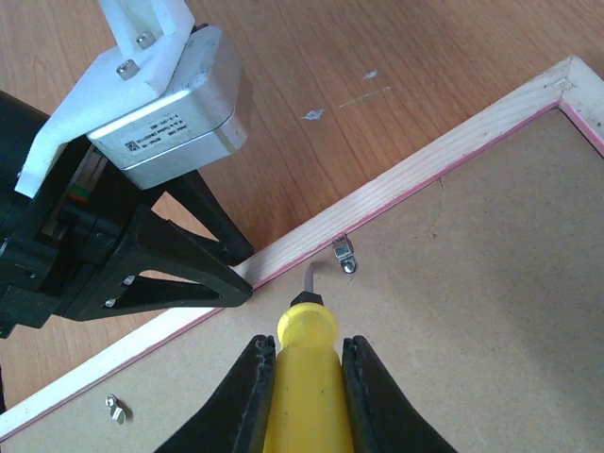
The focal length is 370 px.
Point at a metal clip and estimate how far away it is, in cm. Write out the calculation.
Pixel: (343, 245)
Endpoints: (339, 238), (351, 273)
Size in pixels = sqrt((351 - 339)^2 + (273 - 238)^2) = 37 px
Actual size: about 1.8 cm
Distance from the camera = focal length * actual size / size in pixels = 370 * 1.8 / 37 = 18.0 cm
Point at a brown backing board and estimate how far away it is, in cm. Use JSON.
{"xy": [475, 292], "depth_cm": 15.9}
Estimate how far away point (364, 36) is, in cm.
20.7
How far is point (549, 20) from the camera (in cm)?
16.9
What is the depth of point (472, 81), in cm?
17.9
